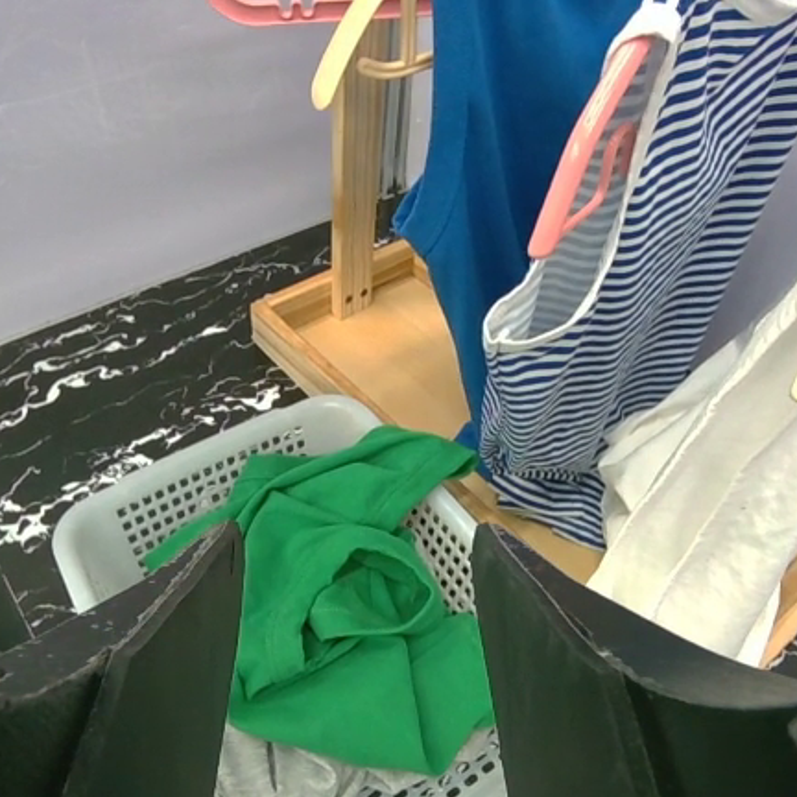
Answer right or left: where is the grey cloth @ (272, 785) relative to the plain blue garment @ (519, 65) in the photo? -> left
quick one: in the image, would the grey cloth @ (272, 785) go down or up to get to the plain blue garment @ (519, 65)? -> up
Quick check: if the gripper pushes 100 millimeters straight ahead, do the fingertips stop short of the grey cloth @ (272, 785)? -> no
